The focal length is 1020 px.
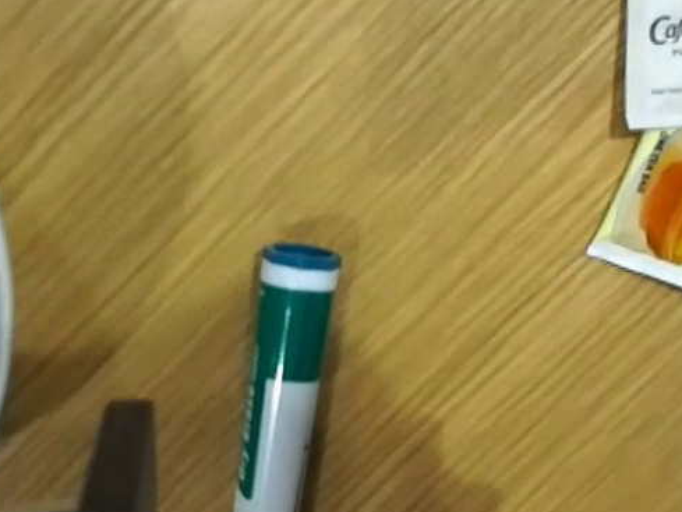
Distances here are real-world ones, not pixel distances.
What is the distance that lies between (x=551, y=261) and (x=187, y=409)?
10.4 centimetres

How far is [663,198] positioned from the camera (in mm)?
278

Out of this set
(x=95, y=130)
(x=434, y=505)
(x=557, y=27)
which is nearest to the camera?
(x=95, y=130)

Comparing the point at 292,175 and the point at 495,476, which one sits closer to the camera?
the point at 292,175

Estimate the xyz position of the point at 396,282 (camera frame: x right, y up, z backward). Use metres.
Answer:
(0.014, -0.007, -0.269)

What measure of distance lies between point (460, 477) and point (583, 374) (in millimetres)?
44

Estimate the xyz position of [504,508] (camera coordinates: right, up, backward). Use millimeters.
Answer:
(46, -72, -292)

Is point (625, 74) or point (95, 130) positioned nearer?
point (95, 130)

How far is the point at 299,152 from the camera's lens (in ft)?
0.839

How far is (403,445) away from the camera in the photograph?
0.918ft

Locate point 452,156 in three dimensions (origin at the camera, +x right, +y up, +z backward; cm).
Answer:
(2.8, 2.5, -26.5)

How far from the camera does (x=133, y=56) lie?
242mm

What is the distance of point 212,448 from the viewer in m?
0.267

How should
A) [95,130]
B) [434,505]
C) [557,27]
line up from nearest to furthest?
[95,130] → [557,27] → [434,505]

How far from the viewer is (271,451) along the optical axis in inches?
10.02

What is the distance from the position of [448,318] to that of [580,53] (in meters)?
0.074

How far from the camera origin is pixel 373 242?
0.265 m

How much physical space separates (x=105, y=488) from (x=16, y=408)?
139 mm

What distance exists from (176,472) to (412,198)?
0.094 metres

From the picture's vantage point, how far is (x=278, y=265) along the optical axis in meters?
0.246

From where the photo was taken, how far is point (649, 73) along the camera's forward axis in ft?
0.885

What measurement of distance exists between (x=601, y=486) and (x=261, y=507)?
0.335 ft
